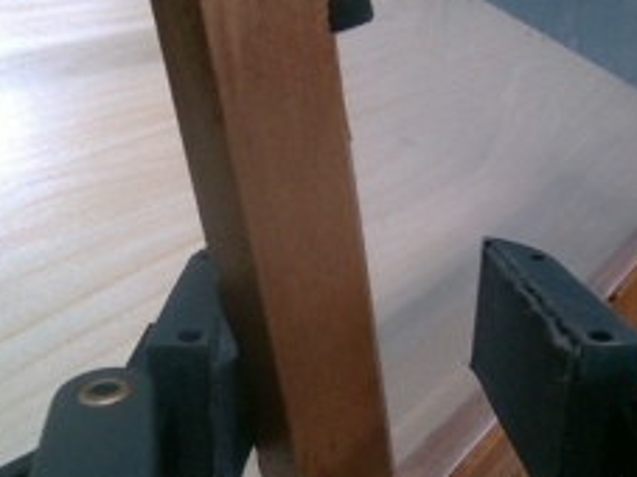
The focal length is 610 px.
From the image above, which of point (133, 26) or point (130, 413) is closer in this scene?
point (130, 413)

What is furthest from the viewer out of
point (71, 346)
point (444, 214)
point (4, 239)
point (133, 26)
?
point (133, 26)

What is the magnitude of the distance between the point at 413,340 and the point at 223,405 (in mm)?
35

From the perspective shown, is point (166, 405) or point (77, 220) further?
point (77, 220)

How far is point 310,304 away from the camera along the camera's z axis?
0.222ft

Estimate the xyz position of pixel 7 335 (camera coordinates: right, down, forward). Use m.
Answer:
(-0.091, 0.028, 0.174)

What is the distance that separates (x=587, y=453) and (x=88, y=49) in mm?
298

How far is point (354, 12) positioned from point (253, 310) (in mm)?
35

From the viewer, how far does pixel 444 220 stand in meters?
0.098

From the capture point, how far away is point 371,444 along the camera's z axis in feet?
0.258

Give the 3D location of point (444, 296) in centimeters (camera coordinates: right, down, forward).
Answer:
(2.0, 0.9, 9.8)

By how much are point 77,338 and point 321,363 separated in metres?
0.134

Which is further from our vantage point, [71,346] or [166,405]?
[71,346]

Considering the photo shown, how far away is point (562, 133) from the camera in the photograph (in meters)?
0.142

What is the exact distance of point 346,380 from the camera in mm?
73

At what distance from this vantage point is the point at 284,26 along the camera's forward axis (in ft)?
0.201

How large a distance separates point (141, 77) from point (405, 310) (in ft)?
0.803

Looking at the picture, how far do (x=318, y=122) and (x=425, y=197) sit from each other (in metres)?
0.032

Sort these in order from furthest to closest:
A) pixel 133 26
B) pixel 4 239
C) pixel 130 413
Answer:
pixel 133 26 > pixel 4 239 > pixel 130 413

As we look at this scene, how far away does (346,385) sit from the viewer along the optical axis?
73 mm

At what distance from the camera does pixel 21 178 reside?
0.727 ft

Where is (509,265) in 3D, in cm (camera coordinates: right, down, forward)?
(2.7, 0.4, 8.6)

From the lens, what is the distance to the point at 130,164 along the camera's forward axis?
0.807 feet
